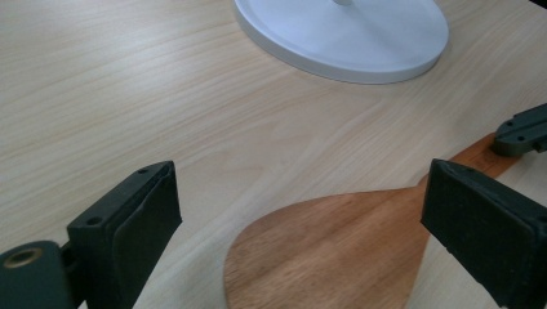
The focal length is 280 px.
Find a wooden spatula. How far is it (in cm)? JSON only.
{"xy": [327, 254], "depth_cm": 13.1}
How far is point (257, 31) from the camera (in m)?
0.225
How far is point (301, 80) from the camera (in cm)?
21.4
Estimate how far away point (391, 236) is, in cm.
15.0
